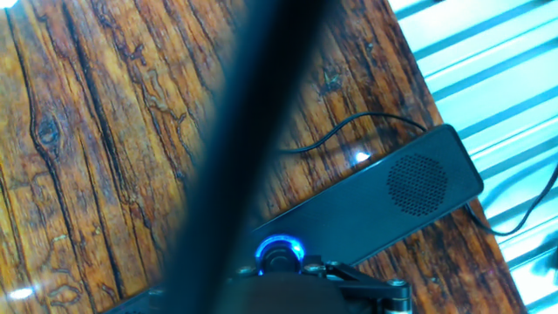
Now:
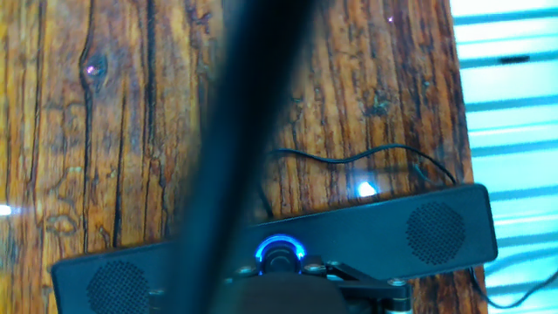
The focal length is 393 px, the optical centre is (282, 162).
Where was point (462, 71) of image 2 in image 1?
[400, 21]
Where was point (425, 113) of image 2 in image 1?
[378, 74]
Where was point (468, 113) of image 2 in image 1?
[419, 61]
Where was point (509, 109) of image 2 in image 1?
[456, 44]
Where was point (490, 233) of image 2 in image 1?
[470, 168]
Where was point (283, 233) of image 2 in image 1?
[277, 232]
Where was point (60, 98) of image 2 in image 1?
[23, 173]
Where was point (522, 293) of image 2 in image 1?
[523, 213]
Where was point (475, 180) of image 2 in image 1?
[444, 122]
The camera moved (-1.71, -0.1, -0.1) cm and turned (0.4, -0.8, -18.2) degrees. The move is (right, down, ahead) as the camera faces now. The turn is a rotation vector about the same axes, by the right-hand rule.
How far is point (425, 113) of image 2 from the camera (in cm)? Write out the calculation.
Match in image 1: (378, 74)
Lens distortion: small
Corrected for the turn = (378, 74) rotated by (-0.4, 0.8, 18.2) degrees = (406, 112)
Disparity in x = 406 - 425 = -19 px
Pixels from centre = 406 - 282 = 124 px
Depth = (focal length * move right - pixels from centre * move ahead) / disparity = (393 * (-1.71) - 124 * (-0.1)) / (-19) = (-672.03 - (-12.4)) / (-19) = -659.63 / (-19) = 34.7 cm
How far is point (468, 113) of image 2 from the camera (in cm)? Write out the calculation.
Match in image 1: (419, 61)
Lens distortion: small
Corrected for the turn = (419, 61) rotated by (-0.4, 0.8, 18.2) degrees = (449, 112)
Disparity in x = 449 - 468 = -19 px
Pixels from centre = 449 - 282 = 167 px
Depth = (focal length * move right - pixels from centre * move ahead) / disparity = (393 * (-1.71) - 167 * (-0.1)) / (-19) = (-672.03 - (-16.7)) / (-19) = -655.33 / (-19) = 34.5 cm
